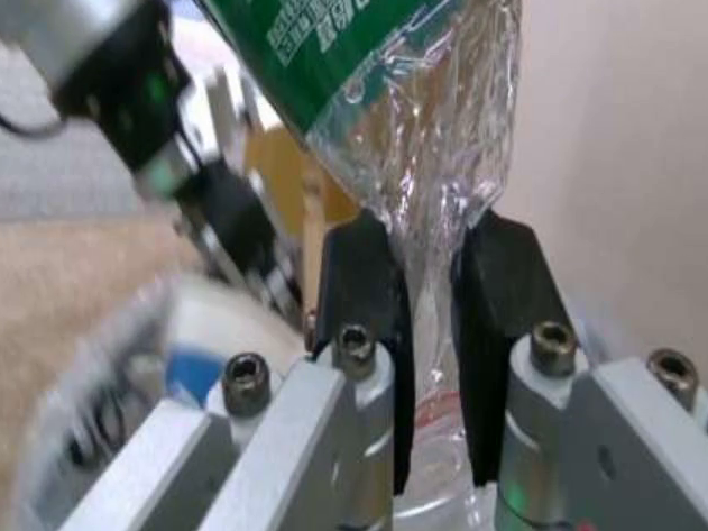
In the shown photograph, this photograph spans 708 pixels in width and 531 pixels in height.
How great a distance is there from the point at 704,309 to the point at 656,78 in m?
0.261

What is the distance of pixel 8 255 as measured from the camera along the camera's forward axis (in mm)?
824

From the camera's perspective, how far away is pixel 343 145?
0.108 meters

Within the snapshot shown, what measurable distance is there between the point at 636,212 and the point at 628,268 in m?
0.068

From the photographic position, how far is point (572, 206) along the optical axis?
0.894 metres

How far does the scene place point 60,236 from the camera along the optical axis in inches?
35.48

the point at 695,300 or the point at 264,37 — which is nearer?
the point at 264,37

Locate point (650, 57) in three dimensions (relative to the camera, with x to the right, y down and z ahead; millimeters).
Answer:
(437, -230, 775)

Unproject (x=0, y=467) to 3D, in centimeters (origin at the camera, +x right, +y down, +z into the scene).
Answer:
(-35.0, 14.9, 55.6)

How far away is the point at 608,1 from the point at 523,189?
26.7 cm

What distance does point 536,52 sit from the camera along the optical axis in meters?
0.899

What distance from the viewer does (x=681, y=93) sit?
75.0 centimetres

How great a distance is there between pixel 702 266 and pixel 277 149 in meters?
0.617

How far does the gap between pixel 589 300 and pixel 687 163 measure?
22.2 centimetres

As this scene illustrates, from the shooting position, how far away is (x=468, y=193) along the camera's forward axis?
112 mm

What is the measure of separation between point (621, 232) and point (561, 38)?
25.5cm

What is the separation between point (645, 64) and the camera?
0.780 metres

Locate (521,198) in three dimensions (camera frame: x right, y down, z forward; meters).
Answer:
(0.296, -0.091, 0.958)

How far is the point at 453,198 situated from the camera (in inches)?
4.38
